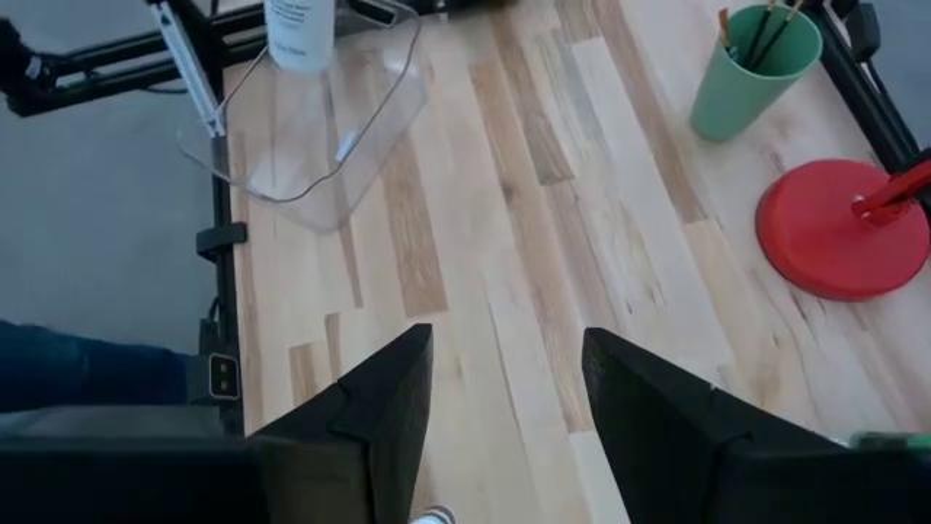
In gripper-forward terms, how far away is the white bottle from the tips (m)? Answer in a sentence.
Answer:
Ignoring sideways offset, the white bottle is ahead of the fingertips along the approach axis by 0.307 meters.
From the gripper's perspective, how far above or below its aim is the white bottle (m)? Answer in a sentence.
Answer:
To bring the jaws onto the white bottle vertically in the wrist view, the gripper should travel 0.081 meters up.
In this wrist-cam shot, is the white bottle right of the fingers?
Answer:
no
